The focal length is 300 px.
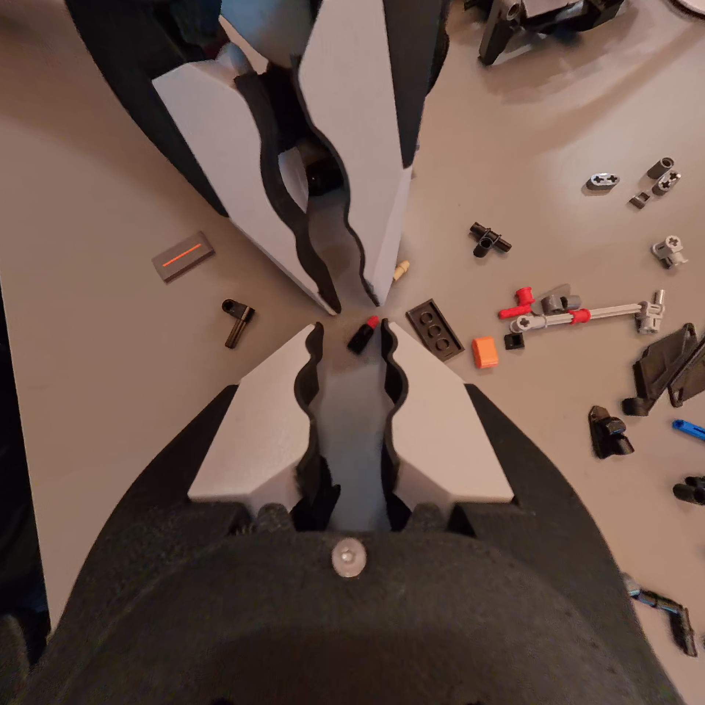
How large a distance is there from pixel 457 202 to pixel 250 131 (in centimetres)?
12.4

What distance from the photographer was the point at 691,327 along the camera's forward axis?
0.148 metres

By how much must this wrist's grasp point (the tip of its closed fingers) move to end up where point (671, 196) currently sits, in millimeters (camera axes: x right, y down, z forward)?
(179, -73, 14)

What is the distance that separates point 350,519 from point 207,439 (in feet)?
0.299

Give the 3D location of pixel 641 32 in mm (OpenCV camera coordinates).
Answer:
(189, -209, 193)

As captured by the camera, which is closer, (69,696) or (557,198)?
(69,696)

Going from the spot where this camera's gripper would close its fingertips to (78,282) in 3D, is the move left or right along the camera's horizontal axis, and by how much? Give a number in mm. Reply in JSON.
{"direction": "left", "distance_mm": 157}

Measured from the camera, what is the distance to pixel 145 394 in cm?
15.4

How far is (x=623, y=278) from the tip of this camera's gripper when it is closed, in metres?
0.146

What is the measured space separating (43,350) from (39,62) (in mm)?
214

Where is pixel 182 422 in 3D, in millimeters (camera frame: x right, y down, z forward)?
(-86, 35, 150)

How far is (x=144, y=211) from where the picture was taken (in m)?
0.178

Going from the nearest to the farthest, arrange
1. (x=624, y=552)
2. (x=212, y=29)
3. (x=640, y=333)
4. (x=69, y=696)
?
1. (x=69, y=696)
2. (x=212, y=29)
3. (x=624, y=552)
4. (x=640, y=333)

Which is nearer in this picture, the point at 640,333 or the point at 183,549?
the point at 183,549

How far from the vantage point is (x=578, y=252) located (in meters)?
0.162

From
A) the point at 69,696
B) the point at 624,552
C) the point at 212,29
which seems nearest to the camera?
the point at 69,696

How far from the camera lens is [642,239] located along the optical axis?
162mm

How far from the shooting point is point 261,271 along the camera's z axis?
167 mm

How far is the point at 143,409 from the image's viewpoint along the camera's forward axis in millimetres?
152

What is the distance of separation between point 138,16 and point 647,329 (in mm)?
226

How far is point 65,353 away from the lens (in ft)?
0.525

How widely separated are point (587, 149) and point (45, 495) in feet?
1.142

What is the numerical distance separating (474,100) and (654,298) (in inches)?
6.21

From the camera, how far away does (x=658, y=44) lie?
19.1 centimetres

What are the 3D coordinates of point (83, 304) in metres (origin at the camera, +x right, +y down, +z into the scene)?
(-0.151, -0.027, 0.166)

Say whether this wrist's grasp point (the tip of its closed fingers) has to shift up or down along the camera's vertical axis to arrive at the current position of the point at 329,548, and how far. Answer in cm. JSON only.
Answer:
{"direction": "down", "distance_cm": 4.8}
